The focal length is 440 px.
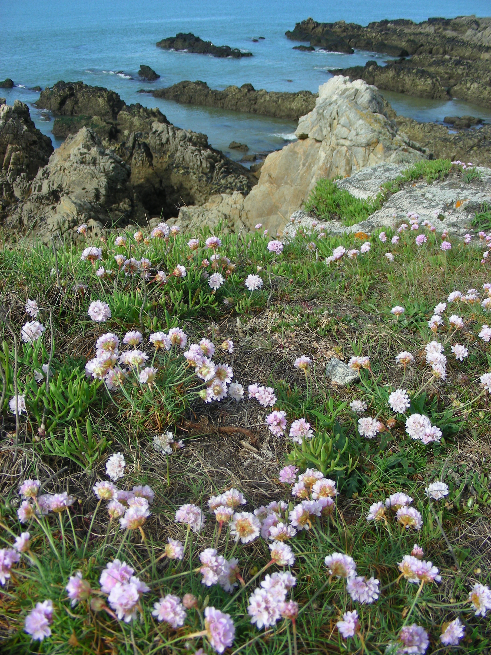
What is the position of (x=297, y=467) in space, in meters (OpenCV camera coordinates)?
(0.26, 0.70, 2.22)

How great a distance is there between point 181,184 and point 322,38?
1724 inches

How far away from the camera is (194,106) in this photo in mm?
27078

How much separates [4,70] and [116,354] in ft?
125

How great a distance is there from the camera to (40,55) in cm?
3634

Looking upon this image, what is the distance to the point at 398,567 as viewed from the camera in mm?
1808

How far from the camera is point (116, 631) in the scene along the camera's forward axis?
1.52 metres

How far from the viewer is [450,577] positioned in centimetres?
187

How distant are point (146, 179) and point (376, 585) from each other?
1318cm

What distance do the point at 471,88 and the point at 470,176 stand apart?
92.1 ft

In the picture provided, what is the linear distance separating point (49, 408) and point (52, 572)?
2.84 feet

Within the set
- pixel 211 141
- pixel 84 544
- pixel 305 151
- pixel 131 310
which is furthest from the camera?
pixel 211 141

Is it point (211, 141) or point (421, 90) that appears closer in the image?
point (211, 141)

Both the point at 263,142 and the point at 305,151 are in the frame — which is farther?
the point at 263,142

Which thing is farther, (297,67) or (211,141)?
(297,67)

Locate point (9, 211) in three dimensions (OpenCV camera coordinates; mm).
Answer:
(-5502, -2717, 10367)

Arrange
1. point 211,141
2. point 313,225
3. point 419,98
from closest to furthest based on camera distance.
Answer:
point 313,225, point 211,141, point 419,98

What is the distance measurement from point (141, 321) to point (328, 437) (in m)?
1.41

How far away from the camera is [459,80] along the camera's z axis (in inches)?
1192

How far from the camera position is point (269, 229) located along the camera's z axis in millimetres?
8914

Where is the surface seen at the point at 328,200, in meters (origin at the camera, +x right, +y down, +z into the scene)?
(1.41, -2.15, 7.53)

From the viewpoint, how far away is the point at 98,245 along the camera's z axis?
372 cm

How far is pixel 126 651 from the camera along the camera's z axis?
1.44m
